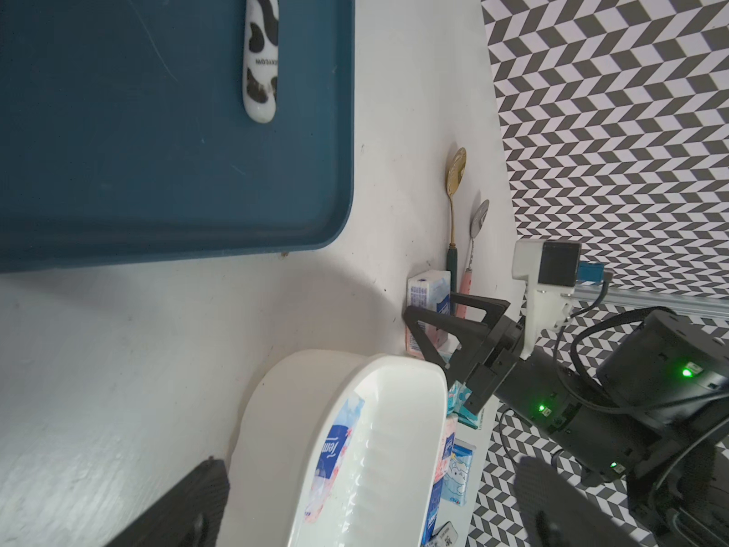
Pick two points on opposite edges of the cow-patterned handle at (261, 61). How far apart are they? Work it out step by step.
True size ~ 1.6 cm
Endpoints: (243, 61), (278, 62)
Size in pixels = sqrt((278 - 243)**2 + (62 - 61)**2) = 35 px
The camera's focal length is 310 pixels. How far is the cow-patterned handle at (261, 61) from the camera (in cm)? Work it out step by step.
Distance from the camera = focal length * true size / size in pixels = 310 * 1.6 / 35 = 14.2 cm
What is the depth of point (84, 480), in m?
0.122
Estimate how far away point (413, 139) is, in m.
0.287
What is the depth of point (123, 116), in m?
0.114
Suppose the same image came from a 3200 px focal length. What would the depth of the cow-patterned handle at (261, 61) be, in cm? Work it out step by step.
Distance from the camera = focal length * true size / size in pixels = 3200 * 1.6 / 35 = 146.3 cm
